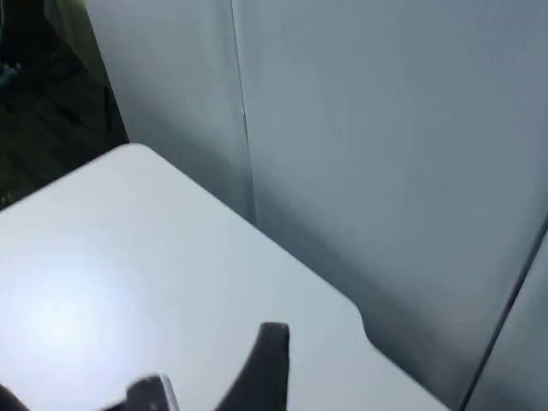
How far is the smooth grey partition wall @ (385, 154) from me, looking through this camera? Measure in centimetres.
Estimated at 48 cm.
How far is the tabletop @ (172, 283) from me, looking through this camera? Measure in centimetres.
Estimated at 64 cm.
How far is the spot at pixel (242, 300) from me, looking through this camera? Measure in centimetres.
Estimated at 62 cm.
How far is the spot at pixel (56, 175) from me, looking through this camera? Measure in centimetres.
Estimated at 209 cm.
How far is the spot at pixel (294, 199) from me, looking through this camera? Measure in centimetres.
Estimated at 66 cm.
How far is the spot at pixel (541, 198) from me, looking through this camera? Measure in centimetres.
Estimated at 37 cm.
